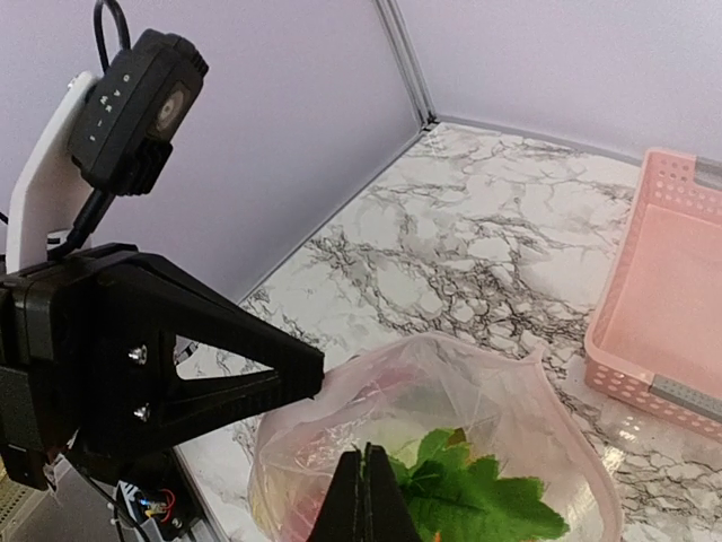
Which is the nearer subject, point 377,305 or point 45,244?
point 45,244

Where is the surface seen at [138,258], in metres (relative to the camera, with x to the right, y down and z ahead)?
(-0.075, -0.004, 0.123)

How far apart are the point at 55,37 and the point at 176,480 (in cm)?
57.3

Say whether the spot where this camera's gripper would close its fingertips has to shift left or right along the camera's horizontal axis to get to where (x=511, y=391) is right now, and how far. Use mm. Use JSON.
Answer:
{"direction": "right", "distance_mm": 150}

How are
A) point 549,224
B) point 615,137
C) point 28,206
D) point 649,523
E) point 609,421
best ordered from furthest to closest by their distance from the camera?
1. point 615,137
2. point 549,224
3. point 609,421
4. point 649,523
5. point 28,206

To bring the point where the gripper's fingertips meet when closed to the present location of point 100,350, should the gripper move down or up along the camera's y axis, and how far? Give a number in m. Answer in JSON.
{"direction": "up", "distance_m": 0.026}

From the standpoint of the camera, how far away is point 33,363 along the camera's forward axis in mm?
76

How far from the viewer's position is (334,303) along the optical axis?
1.671ft

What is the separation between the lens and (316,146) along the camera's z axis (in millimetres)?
658

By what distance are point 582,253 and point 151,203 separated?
22.85 inches

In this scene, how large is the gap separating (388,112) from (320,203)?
23.3cm

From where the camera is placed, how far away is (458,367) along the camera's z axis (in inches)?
14.89

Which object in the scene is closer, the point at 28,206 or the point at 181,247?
the point at 28,206

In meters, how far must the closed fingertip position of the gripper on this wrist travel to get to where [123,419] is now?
0.078

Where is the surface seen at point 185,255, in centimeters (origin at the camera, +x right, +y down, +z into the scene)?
(-26.3, -1.9, 57.4)

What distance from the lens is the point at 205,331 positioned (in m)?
0.114

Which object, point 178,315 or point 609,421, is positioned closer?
point 178,315

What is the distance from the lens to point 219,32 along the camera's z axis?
478 mm

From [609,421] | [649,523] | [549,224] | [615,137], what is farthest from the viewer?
[615,137]

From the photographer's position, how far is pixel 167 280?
0.124 metres

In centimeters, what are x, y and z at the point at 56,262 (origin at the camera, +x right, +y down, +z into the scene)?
(-9.6, -0.2, 10.1)

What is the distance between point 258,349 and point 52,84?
48.8cm

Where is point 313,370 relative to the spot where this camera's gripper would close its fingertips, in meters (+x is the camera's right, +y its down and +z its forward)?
(-0.016, -0.015, 0.038)

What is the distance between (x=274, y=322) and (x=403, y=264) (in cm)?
19.3

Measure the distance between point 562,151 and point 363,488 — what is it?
600 mm

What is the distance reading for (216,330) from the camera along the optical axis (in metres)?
0.116

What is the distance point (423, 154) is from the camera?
0.660 meters
